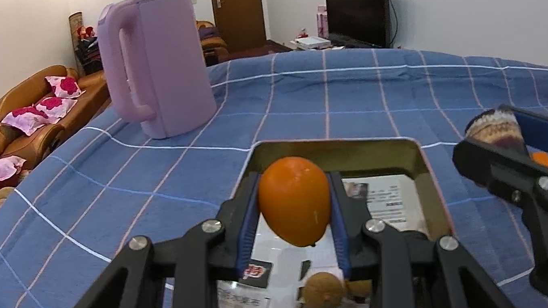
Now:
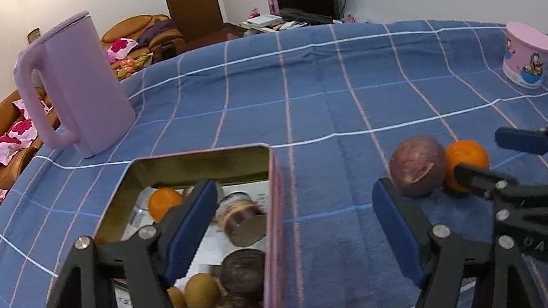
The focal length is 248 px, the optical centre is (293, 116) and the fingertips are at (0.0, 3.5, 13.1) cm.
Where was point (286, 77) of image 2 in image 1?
[383, 91]
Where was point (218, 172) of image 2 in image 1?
[341, 165]
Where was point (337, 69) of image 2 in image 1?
[425, 91]
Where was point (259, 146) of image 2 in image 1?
[403, 140]
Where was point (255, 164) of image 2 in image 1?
[383, 160]
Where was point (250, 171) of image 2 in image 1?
[374, 166]
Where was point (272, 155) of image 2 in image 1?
[418, 147]
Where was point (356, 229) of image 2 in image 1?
[476, 215]
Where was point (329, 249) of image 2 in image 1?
[462, 229]
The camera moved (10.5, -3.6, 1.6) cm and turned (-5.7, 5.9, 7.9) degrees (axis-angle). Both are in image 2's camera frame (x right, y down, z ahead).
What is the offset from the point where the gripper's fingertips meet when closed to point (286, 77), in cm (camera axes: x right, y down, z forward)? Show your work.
Same point in image 1: (383, 91)
Lens distortion: too large to triangulate
Estimated depth: about 36.3 cm
Right of the camera = (x - centre x) * depth / focal length = (286 - 293) * 36.3 / 248 = -1.0 cm
Down from the camera = (y - centre y) * depth / focal length = (77 - 116) * 36.3 / 248 = -5.7 cm
Offset = (right, down, depth) - fingertips = (-1.0, -5.7, 36.3) - (0.0, 3.5, 13.1) = (-1.0, -9.2, 23.2) cm
Is that point where the fingertips would close? no
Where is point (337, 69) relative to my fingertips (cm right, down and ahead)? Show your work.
Same point in image 1: (425, 91)
Lens distortion: too large to triangulate
Estimated depth: about 35.8 cm
Right of the camera: about 6.4 cm
Down from the camera: about -7.0 cm
Offset = (right, down, depth) - fingertips = (6.4, -7.0, 35.8) - (0.0, 3.5, 13.1) = (6.4, -10.5, 22.7) cm
Is that point where the fingertips would close? no
